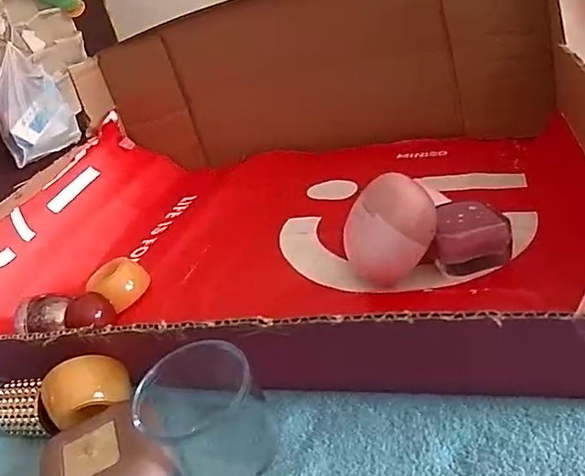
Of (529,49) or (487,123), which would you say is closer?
(529,49)

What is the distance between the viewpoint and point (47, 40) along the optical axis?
1.215 metres

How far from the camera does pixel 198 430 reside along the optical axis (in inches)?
5.28

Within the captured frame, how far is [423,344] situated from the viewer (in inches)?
5.62

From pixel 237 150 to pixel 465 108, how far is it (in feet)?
0.605

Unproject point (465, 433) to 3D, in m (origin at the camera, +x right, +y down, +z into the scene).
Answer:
(0.054, 0.058, 0.146)

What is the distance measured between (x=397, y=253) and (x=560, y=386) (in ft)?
0.278

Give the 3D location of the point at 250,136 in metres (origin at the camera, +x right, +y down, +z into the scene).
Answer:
(-0.034, -0.084, 0.421)

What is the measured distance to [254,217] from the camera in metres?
0.322

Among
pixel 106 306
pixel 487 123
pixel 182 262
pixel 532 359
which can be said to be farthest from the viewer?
pixel 487 123

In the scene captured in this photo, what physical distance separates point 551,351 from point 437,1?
0.278 metres

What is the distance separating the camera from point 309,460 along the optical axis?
0.501 feet

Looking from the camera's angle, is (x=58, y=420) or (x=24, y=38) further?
(x=24, y=38)

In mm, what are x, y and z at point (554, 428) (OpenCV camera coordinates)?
(82, 54, 137)

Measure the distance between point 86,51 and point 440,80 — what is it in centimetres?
132.6

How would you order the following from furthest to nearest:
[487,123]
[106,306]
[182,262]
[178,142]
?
1. [178,142]
2. [487,123]
3. [182,262]
4. [106,306]

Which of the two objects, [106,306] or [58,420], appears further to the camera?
[106,306]

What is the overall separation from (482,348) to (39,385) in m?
0.172

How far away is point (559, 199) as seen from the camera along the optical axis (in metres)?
0.257

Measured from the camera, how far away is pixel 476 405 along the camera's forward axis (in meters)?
0.155

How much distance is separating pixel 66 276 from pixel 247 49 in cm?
21.1

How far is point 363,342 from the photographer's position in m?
0.148

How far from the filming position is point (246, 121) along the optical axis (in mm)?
417
